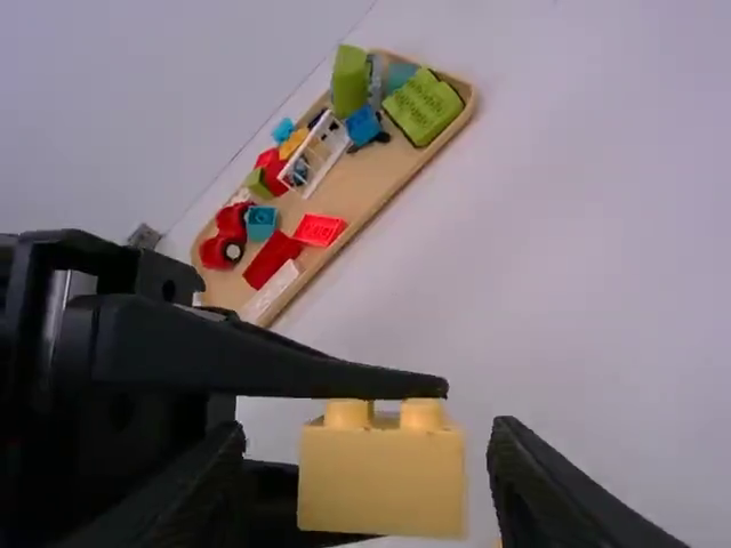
- Which is nearer to the camera, would you say: pixel (513,128) or pixel (62,292)?
= pixel (62,292)
- How far is the yellow block @ (383,481) from me, looking through this camera? Measure in cm. Round it. Just the number.
= 9
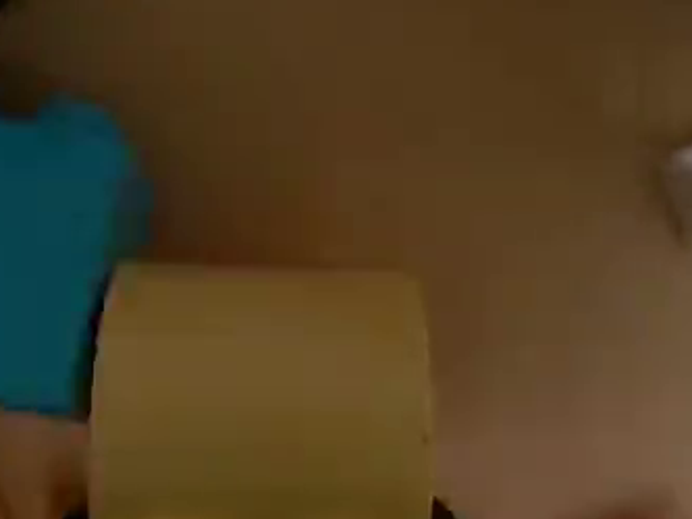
- Which is nearer to the camera, would you say: pixel (267,55) or the yellow block @ (258,401)?
= yellow block @ (258,401)
- How far is pixel (279,378) from me, looking through this camera? Measure in cm. Round it. Just the number.
= 7
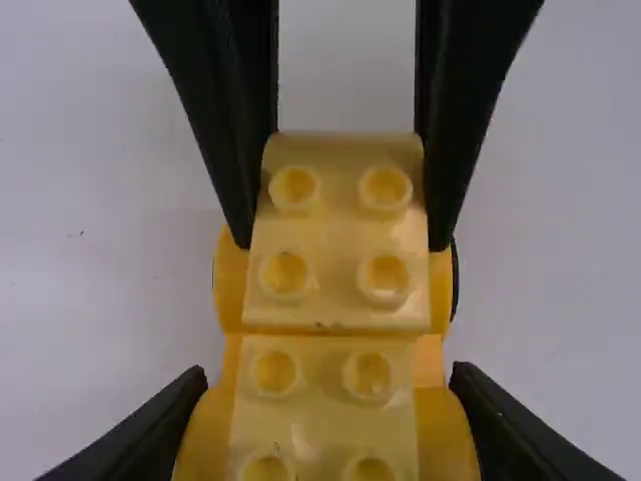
- Which is nearer to the camera, would you say: the yellow taxi @ (325,400) or pixel (15,201)?
= yellow taxi @ (325,400)
- How far is pixel (115,137) from me, looking through this camera? Measure in cm. Round it. Just the number.
= 16
